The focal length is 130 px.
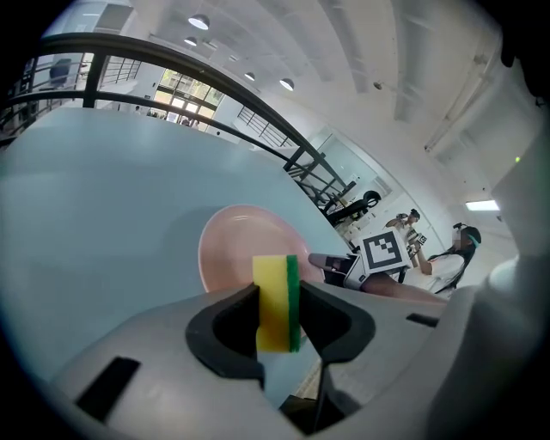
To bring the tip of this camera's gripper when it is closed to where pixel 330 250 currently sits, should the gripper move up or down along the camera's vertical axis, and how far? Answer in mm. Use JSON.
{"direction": "down", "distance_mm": 78}

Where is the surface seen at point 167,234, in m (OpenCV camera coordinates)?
(-0.163, 0.024, 0.161)

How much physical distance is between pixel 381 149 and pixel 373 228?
8.087 ft

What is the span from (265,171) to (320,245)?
16.89 inches

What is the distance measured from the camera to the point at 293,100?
3992mm

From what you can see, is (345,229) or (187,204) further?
(345,229)

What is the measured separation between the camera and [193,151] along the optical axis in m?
0.346

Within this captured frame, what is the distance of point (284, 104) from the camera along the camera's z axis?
4351 millimetres

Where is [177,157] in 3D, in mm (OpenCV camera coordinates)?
(-263, -162, 281)

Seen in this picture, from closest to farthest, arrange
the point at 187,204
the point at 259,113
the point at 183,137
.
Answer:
1. the point at 187,204
2. the point at 183,137
3. the point at 259,113

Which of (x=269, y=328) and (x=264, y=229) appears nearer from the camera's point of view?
(x=269, y=328)

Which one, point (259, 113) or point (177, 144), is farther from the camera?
point (259, 113)

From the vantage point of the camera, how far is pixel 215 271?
164 millimetres

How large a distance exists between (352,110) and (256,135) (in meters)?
4.051

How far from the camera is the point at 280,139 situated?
4.776 metres

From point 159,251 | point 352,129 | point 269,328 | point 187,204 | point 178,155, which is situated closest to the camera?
point 269,328

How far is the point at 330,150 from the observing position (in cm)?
459.3

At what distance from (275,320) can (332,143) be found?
580.9cm

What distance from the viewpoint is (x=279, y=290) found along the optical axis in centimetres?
8.7

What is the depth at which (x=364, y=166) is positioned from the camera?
4.041 meters

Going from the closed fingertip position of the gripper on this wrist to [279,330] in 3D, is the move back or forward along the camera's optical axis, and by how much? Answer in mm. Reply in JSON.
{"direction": "back", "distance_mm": 32}

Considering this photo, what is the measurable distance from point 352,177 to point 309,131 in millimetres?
2300

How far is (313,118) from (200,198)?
17.282ft

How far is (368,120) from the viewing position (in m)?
2.818

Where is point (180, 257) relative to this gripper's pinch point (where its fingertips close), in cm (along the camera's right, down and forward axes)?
(-14.2, 0.2, 4.6)

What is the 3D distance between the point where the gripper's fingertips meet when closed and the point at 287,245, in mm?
203

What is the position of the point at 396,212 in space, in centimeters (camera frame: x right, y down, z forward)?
(373.8, -16.6, 317.0)
